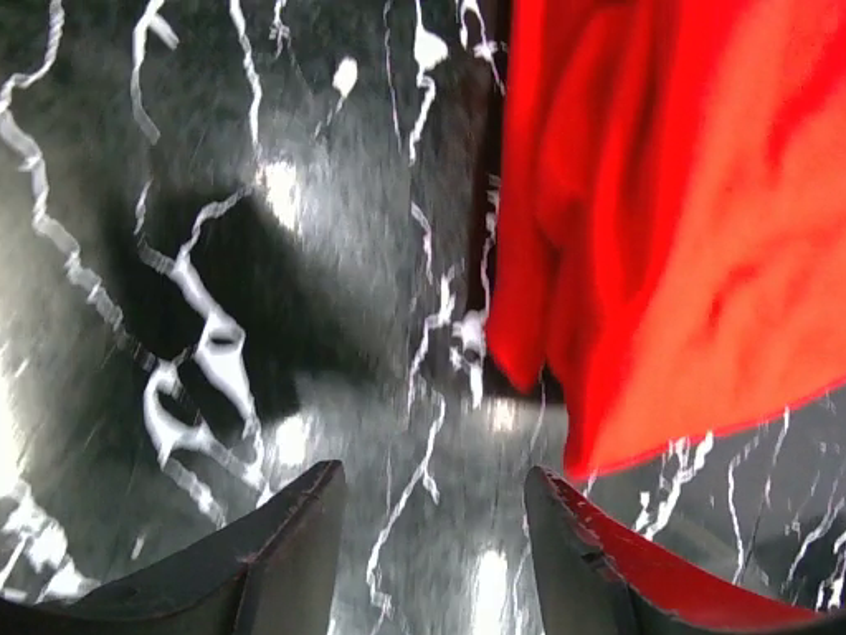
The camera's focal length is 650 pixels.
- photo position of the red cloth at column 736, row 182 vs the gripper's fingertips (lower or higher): higher
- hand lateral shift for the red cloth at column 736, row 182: 7 cm right
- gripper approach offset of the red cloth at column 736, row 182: 5 cm
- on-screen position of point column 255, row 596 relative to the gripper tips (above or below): below
